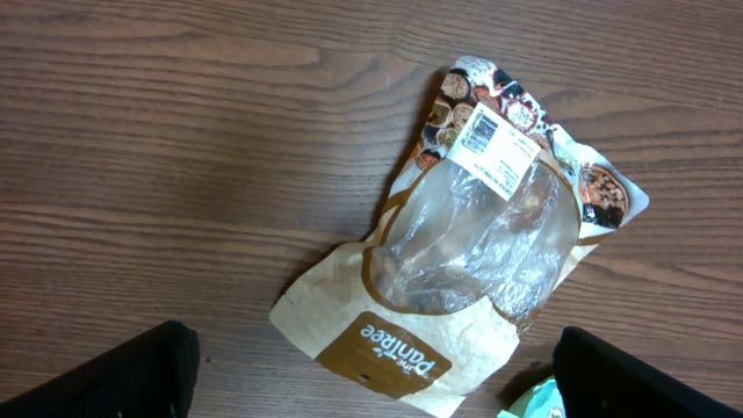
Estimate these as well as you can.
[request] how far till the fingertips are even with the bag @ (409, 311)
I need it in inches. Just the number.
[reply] 4.0
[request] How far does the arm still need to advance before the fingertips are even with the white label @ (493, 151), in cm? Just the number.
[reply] 13.8
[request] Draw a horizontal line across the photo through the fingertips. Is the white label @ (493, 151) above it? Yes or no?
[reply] Yes.
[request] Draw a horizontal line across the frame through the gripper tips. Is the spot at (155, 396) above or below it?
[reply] Below.
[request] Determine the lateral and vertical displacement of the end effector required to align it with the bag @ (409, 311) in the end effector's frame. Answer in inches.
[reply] right 0.8, down 3.1
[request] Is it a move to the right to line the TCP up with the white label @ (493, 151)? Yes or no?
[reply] Yes.
